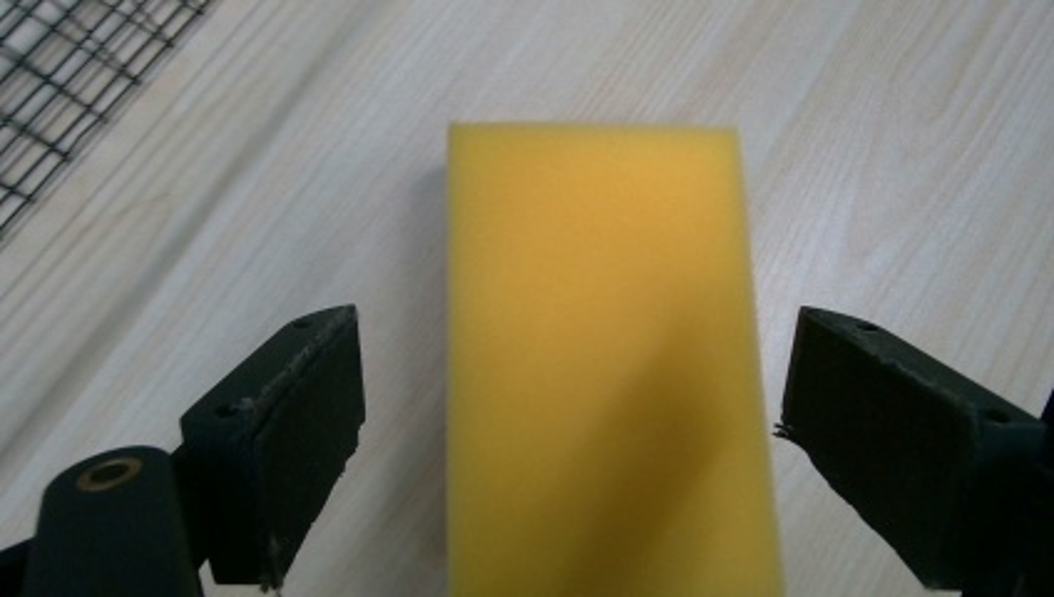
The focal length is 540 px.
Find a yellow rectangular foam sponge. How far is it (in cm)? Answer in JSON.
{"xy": [610, 491], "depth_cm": 11.1}
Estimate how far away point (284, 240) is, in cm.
14.5
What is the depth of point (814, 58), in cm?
16.7
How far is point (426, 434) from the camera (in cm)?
14.1
